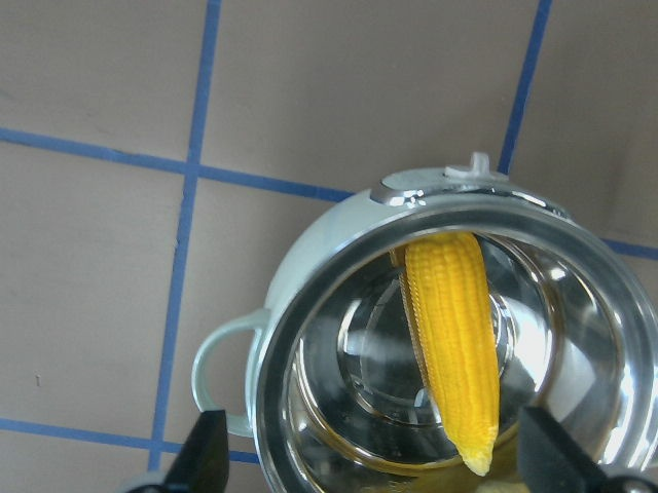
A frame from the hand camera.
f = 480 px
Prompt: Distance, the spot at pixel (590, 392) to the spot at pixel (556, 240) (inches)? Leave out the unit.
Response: 4.8

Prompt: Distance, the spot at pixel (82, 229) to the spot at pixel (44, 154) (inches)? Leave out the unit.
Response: 2.5

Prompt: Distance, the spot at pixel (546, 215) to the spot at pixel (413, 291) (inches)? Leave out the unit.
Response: 3.7

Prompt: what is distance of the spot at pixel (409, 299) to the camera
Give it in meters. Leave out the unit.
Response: 0.336

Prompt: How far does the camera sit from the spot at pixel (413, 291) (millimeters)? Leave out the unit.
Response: 308

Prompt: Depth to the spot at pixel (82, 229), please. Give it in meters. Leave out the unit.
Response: 0.373

